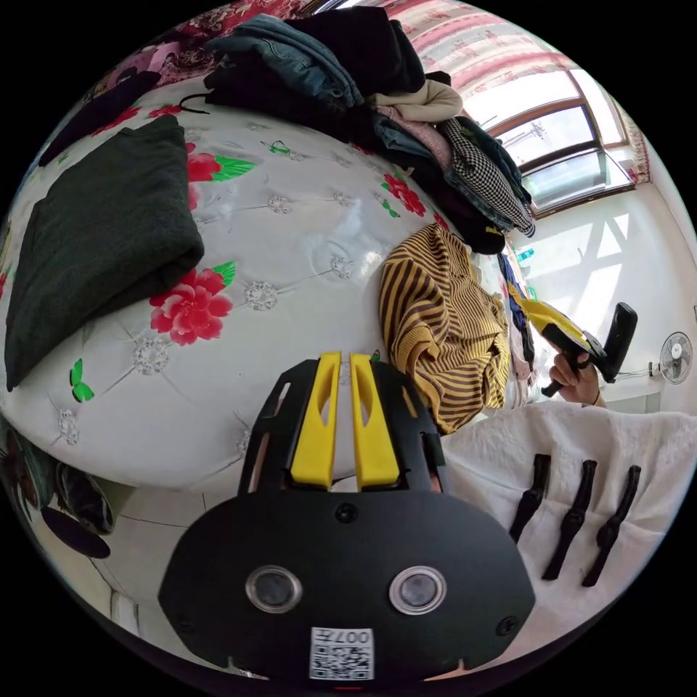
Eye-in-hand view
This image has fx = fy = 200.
Input: Depth estimate for point [224, 291], please.
Output: 17.8 centimetres
Input: Point [519, 345] and point [224, 291]: distance?
Output: 119.4 centimetres
Input: Can you tell how far point [295, 483] is from the camera?
Output: 6.0 centimetres
Input: What is the range offset of point [229, 353] behind point [400, 435]?
Output: 9.9 centimetres
Input: depth of point [390, 462]
Output: 6.5 centimetres
Input: what is distance of point [526, 273] to the camera
Output: 178.2 centimetres
Input: camera to point [519, 345] distance pls
Output: 84.2 centimetres
Input: What distance is there between point [526, 273] and point [295, 483]?
Output: 288.4 centimetres
